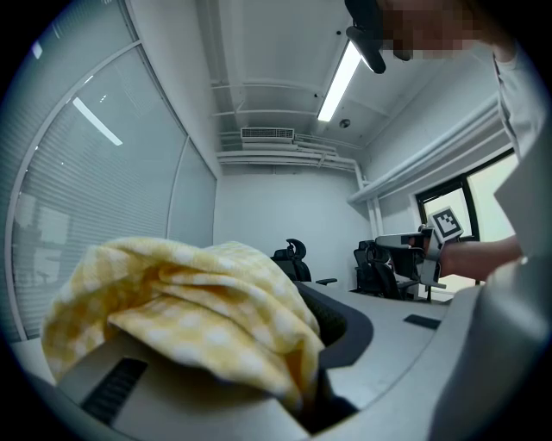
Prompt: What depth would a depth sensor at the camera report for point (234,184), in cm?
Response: 256

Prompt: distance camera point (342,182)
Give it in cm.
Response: 285

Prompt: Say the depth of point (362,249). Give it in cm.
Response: 207

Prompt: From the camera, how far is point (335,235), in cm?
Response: 251

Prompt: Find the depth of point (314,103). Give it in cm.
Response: 181

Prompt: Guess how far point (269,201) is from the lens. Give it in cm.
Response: 255

